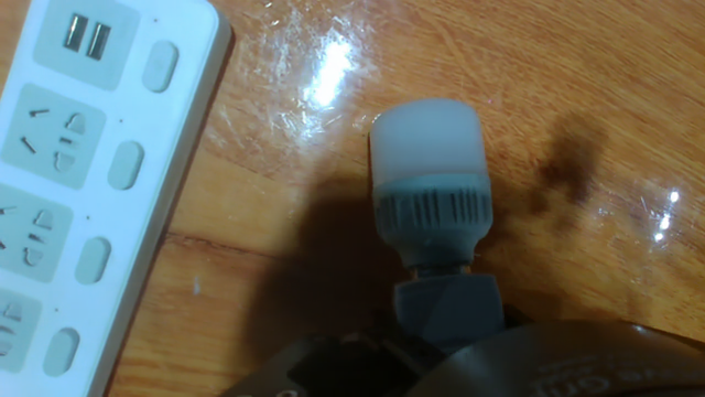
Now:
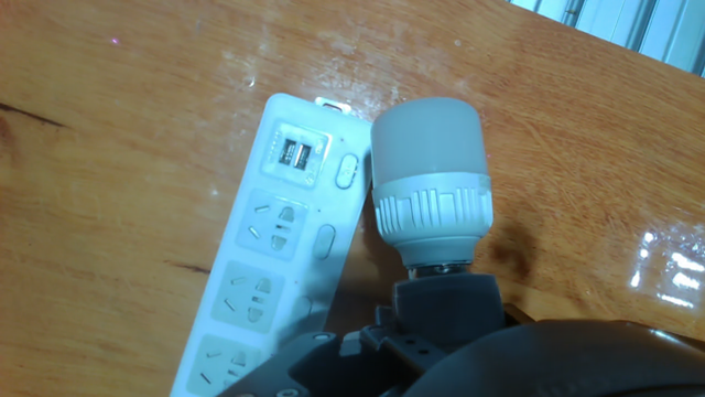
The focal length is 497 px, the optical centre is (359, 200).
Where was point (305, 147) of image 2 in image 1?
[102, 27]
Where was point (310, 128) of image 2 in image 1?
[108, 0]
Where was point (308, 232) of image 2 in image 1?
[105, 150]
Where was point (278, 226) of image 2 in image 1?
[63, 139]
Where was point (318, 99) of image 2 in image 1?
out of view
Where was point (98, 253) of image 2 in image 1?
out of view
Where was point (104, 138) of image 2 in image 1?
out of view
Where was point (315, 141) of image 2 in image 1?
[116, 20]
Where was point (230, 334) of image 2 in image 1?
[0, 280]
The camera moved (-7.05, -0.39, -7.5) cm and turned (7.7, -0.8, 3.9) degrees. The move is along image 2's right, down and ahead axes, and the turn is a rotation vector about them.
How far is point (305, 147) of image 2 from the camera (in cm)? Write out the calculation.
Match in image 1: (102, 27)
Lens distortion: small
Without the rotation = (102, 27) rotated by (-7.7, 0.8, -3.9) degrees = (111, 116)
Parallax in x = 111 - 305 = -194 px
Pixels from centre = 111 - 359 = -248 px
Depth = (focal length · move right - pixels from centre · move ahead) / parallax = (497 · (-7.05) - (-248) · (-7.5)) / (-194) = (-3503.85 - 1860) / (-194) = -5363.85 / (-194) = 27.6 cm
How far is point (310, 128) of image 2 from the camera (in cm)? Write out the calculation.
Match in image 1: (108, 0)
Lens distortion: small
Without the rotation = (108, 0) rotated by (-7.7, 0.8, -3.9) degrees = (116, 91)
Parallax in x = 116 - 310 = -194 px
Pixels from centre = 116 - 359 = -243 px
Depth = (focal length · move right - pixels from centre · move ahead) / parallax = (497 · (-7.05) - (-243) · (-7.5)) / (-194) = (-3503.85 - 1822.5) / (-194) = -5326.35 / (-194) = 27.5 cm
